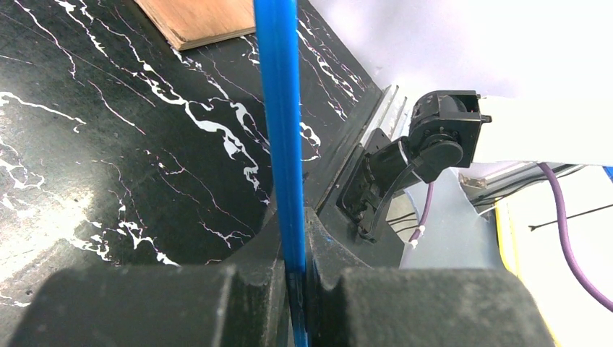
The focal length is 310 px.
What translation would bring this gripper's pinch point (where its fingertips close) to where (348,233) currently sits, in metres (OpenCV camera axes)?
(0.055, 0.046, 0.198)

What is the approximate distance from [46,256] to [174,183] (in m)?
0.090

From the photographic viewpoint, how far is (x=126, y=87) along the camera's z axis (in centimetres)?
24.6

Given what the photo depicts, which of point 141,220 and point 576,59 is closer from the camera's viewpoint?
point 141,220

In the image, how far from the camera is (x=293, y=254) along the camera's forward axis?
0.081 metres

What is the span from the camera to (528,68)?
53.4cm

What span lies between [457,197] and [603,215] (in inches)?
106.37

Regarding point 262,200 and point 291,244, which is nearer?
point 291,244

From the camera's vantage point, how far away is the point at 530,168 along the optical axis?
1.956 ft

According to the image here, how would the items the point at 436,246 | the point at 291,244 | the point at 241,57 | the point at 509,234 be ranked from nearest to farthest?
the point at 291,244, the point at 241,57, the point at 436,246, the point at 509,234

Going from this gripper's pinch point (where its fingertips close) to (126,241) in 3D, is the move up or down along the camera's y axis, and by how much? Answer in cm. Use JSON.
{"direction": "down", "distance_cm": 2.4}

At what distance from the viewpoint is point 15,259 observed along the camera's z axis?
0.162 meters

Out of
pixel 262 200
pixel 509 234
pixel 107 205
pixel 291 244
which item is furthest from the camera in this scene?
pixel 509 234

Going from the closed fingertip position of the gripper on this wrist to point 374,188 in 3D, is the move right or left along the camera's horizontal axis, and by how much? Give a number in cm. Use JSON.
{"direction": "right", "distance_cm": 9.6}

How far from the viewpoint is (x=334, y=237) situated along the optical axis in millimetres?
331

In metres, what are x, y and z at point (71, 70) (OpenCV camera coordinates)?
(-0.166, -0.077, 0.223)

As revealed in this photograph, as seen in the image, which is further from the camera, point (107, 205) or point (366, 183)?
point (366, 183)

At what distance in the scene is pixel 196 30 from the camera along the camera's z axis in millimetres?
309

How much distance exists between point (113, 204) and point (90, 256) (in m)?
0.035

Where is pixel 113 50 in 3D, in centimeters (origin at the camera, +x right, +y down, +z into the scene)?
(-15.3, -10.2, 25.2)

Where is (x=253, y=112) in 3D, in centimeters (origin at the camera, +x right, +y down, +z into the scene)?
(-5.0, -6.8, 33.2)

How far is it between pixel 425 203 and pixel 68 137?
0.470 metres

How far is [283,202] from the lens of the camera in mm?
71

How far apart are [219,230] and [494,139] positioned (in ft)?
0.929

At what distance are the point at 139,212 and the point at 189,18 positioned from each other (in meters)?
0.207

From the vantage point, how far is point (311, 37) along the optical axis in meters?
0.496

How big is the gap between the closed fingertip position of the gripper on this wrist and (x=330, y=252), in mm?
62
